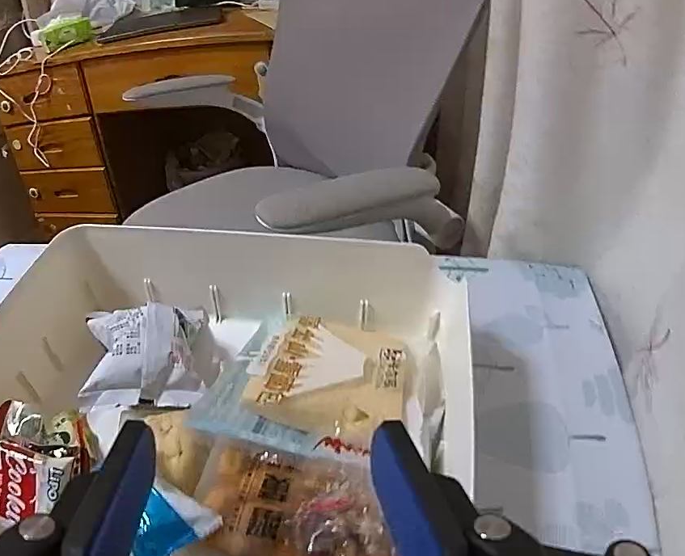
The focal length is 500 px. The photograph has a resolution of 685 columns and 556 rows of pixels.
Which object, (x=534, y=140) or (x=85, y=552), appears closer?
(x=85, y=552)

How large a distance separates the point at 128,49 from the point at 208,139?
62.1 centimetres

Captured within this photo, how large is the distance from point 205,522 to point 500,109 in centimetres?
49.6

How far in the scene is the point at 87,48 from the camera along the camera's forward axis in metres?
0.99

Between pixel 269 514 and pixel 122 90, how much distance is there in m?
1.10

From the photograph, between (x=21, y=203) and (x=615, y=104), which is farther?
(x=21, y=203)

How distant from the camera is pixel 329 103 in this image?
0.79 metres

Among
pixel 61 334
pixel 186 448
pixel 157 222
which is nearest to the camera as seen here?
pixel 186 448

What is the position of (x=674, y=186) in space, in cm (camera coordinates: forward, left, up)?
(30.5, -25.1, 7.0)

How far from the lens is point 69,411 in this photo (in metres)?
0.31

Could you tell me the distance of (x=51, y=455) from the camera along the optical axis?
0.24 m

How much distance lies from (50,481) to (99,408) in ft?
0.21

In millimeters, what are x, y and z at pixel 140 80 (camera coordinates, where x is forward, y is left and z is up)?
(1022, 455, 471)

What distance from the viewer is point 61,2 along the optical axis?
1.11 m

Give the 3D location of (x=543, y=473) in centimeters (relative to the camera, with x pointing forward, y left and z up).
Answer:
(29.5, -14.0, -12.7)

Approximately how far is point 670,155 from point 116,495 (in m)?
0.40

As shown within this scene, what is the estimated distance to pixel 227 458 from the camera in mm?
263

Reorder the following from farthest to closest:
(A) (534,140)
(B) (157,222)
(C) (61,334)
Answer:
(B) (157,222) > (A) (534,140) > (C) (61,334)

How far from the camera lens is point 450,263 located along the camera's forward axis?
46.2 cm

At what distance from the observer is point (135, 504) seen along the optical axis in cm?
8.9

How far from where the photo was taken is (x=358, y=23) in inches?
28.01

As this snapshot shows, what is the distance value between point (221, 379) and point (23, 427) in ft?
0.46

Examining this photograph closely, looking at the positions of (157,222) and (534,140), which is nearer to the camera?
(534,140)
